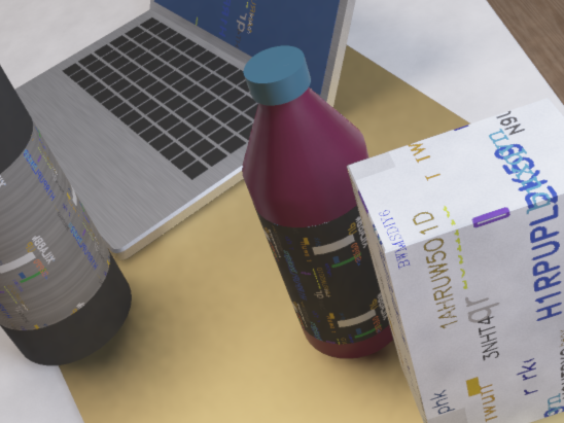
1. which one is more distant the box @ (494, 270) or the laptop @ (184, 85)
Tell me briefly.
The farther one is the laptop.
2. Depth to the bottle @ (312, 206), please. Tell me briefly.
Around 40.2 cm.
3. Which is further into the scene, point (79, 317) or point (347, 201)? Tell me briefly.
Point (79, 317) is deeper.
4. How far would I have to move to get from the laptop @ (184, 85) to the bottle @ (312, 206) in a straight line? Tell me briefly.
Approximately 36.3 cm.
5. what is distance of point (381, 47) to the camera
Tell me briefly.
Depth: 72.1 cm.
